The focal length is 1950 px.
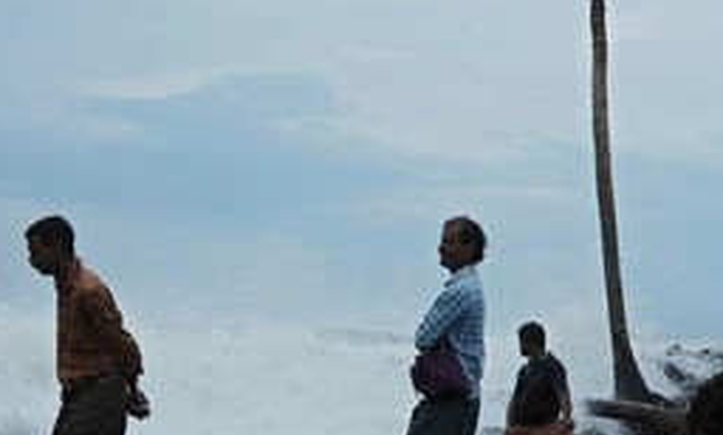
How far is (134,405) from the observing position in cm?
762

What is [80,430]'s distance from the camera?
7.52 metres

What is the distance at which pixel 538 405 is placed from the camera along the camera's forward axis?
11262 millimetres

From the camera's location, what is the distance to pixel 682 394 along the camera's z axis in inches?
1158

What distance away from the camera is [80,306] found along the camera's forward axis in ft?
24.7

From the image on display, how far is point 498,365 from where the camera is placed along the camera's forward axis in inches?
1237

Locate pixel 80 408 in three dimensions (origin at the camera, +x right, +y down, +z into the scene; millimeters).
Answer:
(-1097, 743, 7549)

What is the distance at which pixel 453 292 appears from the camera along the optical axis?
777 cm

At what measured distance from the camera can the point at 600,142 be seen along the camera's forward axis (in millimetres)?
25248

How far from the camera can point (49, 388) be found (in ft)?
78.9
